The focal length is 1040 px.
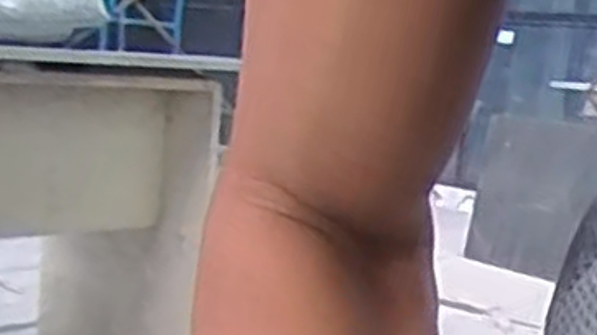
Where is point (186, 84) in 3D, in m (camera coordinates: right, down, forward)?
(-0.201, -0.149, 1.871)

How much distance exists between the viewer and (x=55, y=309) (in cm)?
231.9

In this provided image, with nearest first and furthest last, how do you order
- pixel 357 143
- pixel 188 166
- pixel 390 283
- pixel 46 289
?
pixel 357 143 → pixel 390 283 → pixel 188 166 → pixel 46 289

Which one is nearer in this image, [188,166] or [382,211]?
[382,211]

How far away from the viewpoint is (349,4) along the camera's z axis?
0.279 metres

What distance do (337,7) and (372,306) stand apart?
9.7cm

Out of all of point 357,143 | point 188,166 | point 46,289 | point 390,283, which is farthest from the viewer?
point 46,289

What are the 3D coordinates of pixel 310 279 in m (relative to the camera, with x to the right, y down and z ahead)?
(0.003, 0.034, 0.316)

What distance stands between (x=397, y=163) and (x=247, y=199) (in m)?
0.050

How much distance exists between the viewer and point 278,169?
0.319 metres

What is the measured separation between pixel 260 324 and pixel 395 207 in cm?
5.6

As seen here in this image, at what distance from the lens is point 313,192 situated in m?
0.315

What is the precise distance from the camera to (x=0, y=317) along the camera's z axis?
2.818 metres

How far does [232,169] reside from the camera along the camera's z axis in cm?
33.3

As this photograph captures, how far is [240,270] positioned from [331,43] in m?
0.079

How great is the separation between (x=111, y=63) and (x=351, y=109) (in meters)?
1.483

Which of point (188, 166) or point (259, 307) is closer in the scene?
point (259, 307)

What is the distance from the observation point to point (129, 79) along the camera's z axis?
1765 mm

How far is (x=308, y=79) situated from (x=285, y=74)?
0.010m

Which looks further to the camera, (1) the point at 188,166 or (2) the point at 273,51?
(1) the point at 188,166

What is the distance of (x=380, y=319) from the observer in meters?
0.327

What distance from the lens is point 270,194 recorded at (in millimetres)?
324

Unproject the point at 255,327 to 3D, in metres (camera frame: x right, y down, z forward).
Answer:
(-0.013, 0.048, 0.310)
